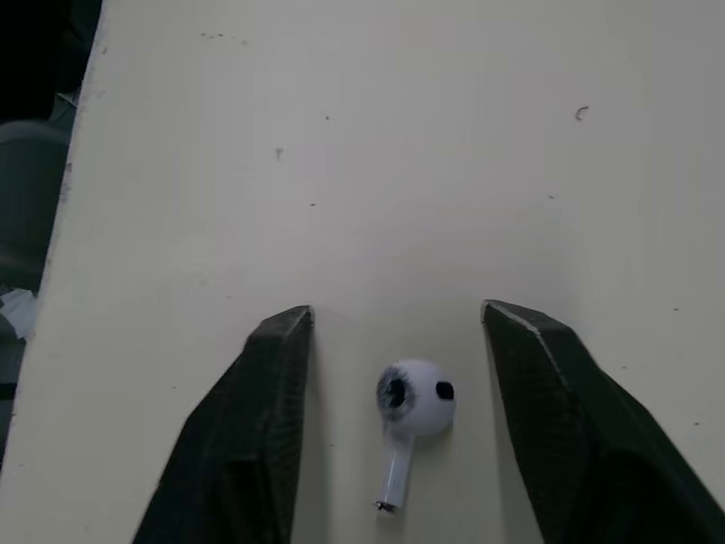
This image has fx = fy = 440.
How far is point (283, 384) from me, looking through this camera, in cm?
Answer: ~7.3 cm
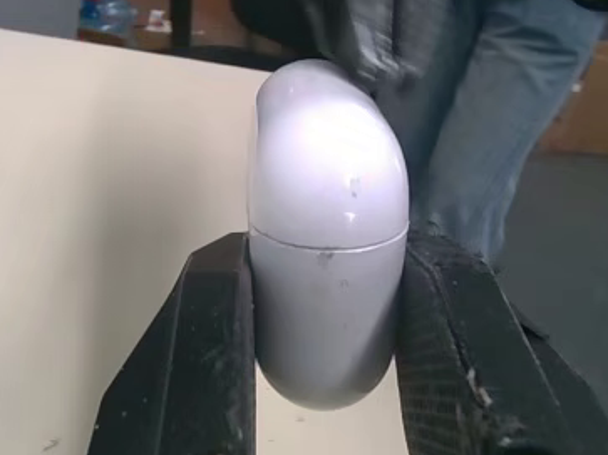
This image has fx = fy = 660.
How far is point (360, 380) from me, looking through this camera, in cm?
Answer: ~8.6 cm
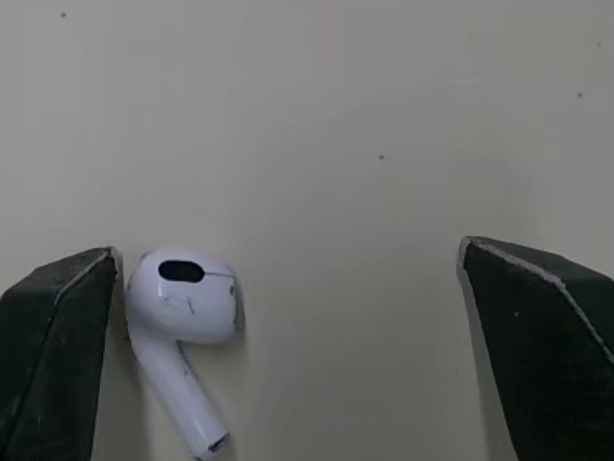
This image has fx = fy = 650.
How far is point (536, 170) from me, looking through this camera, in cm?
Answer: ~11.3 cm
